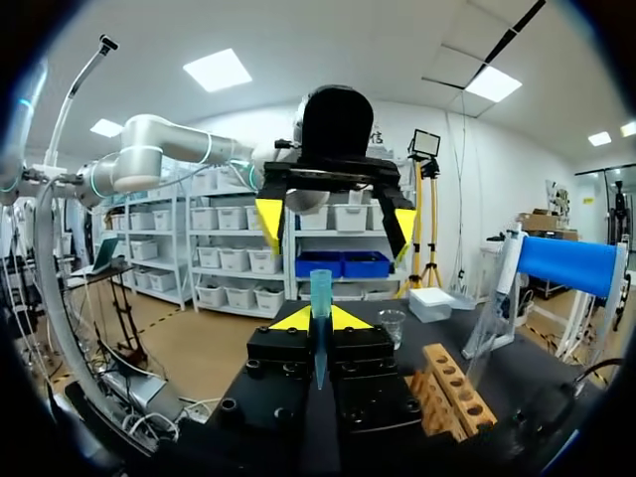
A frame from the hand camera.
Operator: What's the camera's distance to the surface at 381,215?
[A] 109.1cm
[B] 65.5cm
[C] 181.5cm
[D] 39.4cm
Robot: C
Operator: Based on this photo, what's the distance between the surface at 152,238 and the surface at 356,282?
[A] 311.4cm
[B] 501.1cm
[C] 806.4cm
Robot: A
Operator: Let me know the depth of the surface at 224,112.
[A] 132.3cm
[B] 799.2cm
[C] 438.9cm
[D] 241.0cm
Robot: D
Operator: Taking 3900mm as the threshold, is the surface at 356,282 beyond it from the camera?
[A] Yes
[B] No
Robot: B
